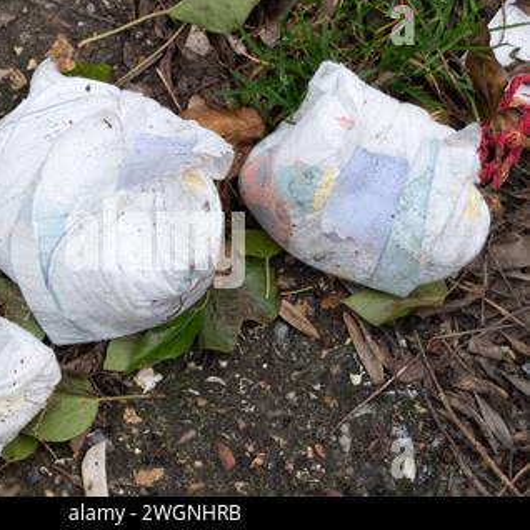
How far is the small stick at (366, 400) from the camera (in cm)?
81.9
